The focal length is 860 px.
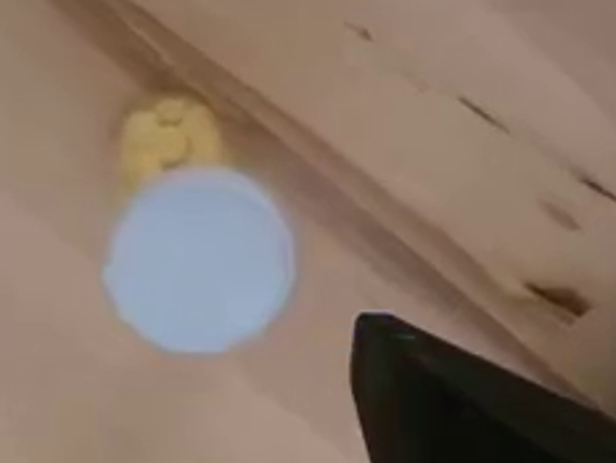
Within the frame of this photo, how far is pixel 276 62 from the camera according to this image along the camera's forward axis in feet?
0.572

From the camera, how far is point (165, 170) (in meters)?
0.174

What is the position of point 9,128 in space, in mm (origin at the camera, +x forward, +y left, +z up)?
(167, 61, 21)

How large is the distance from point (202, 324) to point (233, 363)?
79 millimetres

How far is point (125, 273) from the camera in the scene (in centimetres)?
11.5

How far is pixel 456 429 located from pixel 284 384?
11.8 centimetres

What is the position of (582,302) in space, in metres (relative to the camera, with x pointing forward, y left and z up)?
(0.210, -0.058, -0.016)

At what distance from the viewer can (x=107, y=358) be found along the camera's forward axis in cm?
19.1

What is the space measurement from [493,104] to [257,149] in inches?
1.90

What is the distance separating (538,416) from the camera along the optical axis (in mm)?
83

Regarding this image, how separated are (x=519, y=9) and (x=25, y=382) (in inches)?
5.14

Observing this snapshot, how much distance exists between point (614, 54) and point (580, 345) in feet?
0.216

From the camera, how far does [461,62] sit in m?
0.183

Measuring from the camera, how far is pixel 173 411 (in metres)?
0.200

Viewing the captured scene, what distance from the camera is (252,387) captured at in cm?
20.2

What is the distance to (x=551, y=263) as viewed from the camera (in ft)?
0.672

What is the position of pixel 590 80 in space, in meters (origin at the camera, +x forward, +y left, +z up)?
(0.190, -0.055, 0.031)

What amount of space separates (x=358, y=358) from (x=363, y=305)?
8.7 cm
